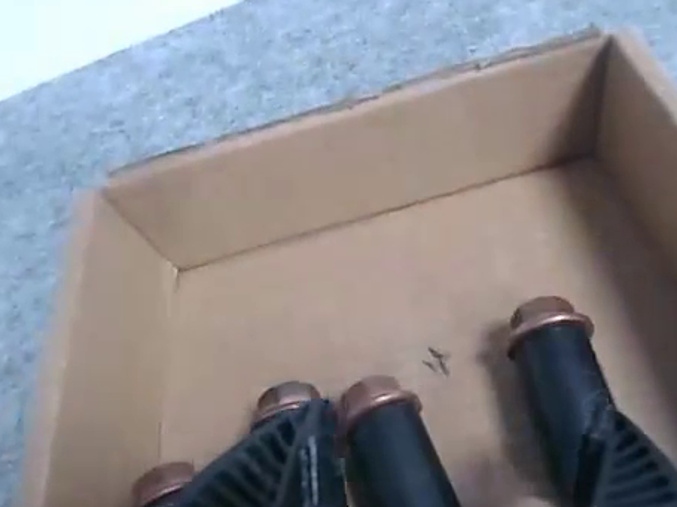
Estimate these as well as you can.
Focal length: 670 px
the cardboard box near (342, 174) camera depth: 19.5 cm
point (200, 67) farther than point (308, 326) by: 10.6 cm
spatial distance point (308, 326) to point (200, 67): 15.3 cm
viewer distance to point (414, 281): 18.9 cm
